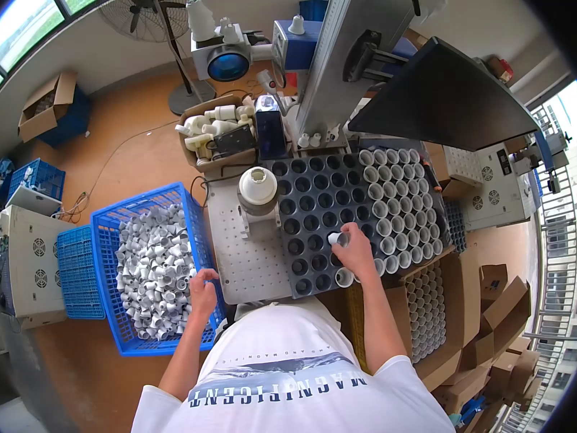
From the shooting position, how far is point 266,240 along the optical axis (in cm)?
61.7

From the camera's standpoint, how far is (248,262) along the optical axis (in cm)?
60.2

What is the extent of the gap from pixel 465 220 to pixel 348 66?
199.5cm

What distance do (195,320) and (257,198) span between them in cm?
28.4

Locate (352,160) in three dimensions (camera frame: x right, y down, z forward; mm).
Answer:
(198, -172, 645)

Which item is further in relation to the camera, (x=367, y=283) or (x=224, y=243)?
(x=224, y=243)

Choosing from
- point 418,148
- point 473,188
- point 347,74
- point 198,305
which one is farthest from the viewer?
point 473,188

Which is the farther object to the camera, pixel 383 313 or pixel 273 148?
pixel 273 148

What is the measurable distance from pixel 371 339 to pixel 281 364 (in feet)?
0.80

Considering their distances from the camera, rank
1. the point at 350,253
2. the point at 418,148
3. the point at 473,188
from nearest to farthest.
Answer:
the point at 350,253
the point at 418,148
the point at 473,188

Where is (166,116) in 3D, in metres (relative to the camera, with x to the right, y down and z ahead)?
(-0.988, -0.854, 1.506)

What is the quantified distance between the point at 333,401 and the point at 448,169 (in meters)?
1.73

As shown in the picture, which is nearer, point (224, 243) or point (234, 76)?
point (234, 76)

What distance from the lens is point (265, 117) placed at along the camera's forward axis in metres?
0.79

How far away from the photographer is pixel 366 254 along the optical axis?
470 millimetres

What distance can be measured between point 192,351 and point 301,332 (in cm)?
23.5

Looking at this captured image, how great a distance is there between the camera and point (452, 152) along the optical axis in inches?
51.70

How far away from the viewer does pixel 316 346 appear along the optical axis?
288mm

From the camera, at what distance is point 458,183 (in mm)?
1421

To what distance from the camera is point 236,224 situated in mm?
614

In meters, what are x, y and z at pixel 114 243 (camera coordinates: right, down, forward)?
(-1.127, 0.165, 1.109)

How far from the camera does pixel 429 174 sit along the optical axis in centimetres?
75.7

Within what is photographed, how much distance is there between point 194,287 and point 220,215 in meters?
0.24
